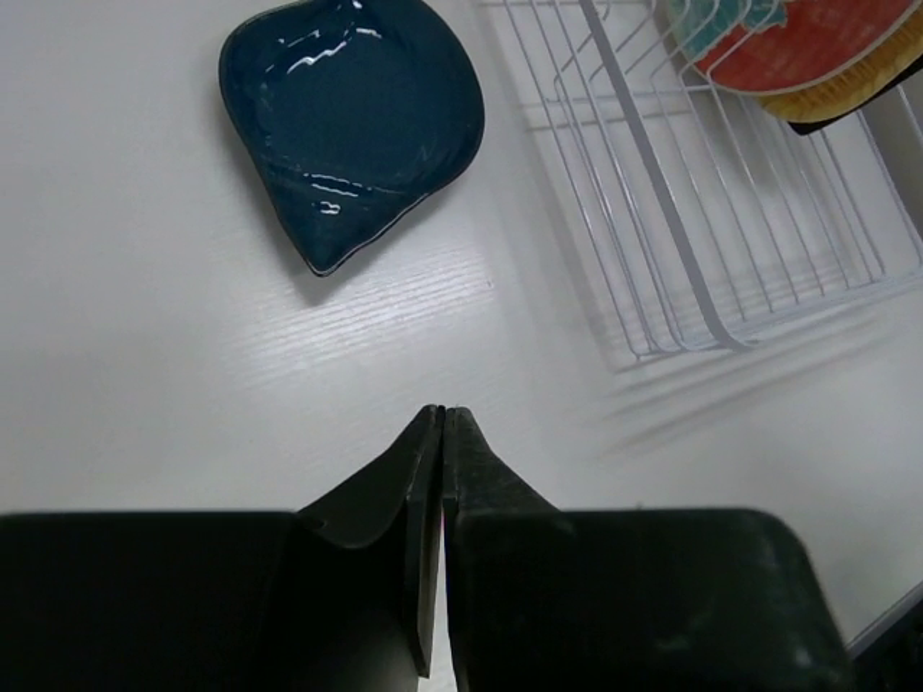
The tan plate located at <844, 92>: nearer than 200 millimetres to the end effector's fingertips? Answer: No.
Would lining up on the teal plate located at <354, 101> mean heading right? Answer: No.
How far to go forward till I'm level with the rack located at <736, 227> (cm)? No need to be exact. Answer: 29 centimetres or so.
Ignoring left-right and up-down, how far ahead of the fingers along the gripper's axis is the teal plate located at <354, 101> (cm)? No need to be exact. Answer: Estimated 27 centimetres.
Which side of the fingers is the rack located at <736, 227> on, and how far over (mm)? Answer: 231 millimetres to the right, more or less.
